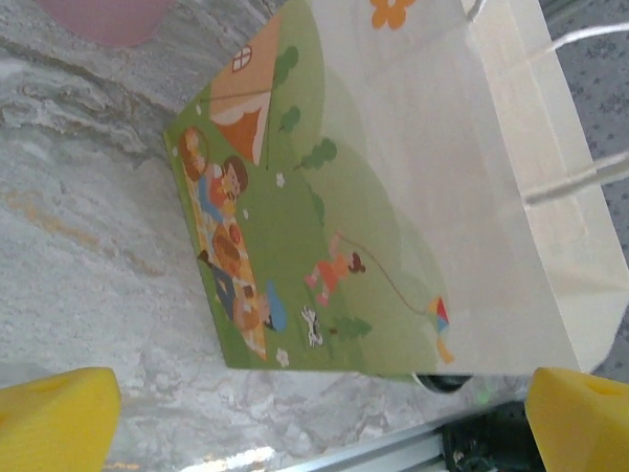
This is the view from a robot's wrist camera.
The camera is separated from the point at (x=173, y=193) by 34.9 centimeters.
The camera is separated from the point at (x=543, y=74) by 25.4 centimeters.
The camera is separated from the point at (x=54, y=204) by 29.1 centimeters.
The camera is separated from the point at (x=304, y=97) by 22.3 centimeters.
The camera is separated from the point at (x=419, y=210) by 18.2 centimeters.
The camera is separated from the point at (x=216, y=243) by 32.7 centimeters.
